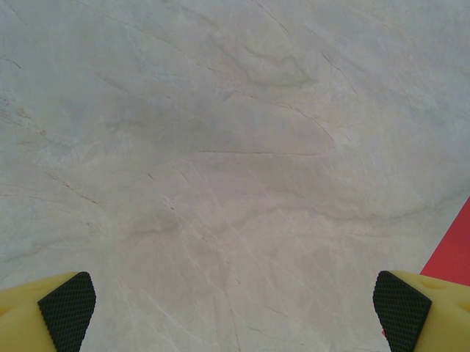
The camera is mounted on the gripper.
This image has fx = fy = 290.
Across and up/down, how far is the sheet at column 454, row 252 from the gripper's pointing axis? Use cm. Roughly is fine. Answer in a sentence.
In the end effector's frame, pointing the fingers straight at the sheet at column 454, row 252 calls for a shift of 20 centimetres right and 11 centimetres down.
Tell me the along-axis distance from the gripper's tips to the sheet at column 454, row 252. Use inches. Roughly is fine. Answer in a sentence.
The remaining forward travel before the fingers are even with the sheet at column 454, row 252 is 5 inches.
